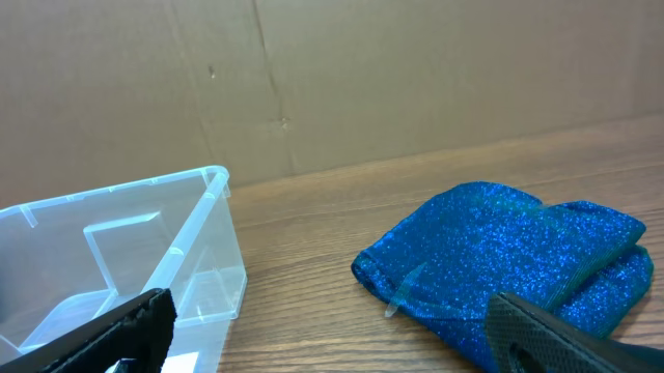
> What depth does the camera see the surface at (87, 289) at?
~42.2cm
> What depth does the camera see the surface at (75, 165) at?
~66.0cm
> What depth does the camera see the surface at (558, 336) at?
~6.6cm
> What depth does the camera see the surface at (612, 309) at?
~24.9cm
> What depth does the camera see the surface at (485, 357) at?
~23.1cm
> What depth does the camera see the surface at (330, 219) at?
~48.7cm
